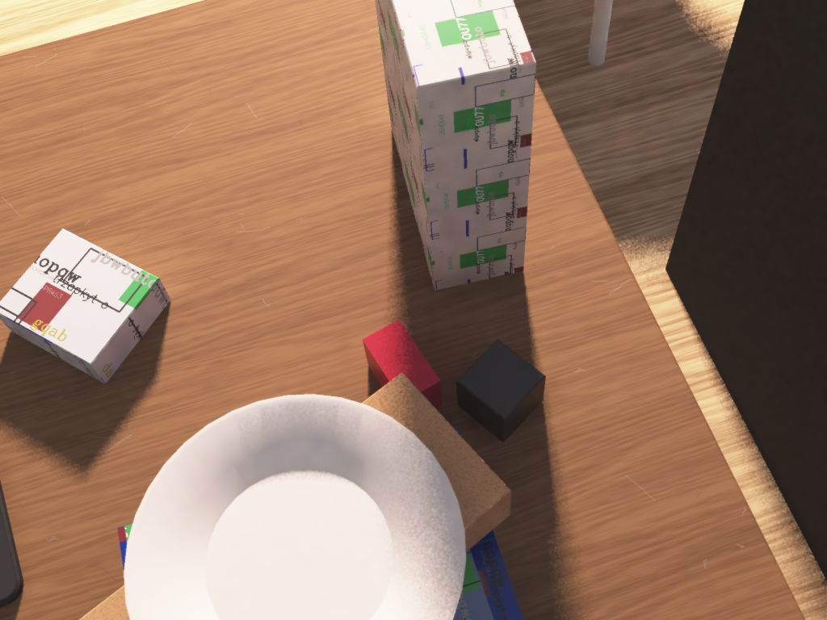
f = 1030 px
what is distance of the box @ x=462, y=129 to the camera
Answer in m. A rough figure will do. The camera is 0.56m from the box @ x=462, y=129.
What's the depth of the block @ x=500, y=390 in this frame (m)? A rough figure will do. Looks like 0.62m.
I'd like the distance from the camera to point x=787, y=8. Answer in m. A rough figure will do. The depth is 1.00m.
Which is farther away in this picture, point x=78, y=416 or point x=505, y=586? Point x=78, y=416, it's more distant.
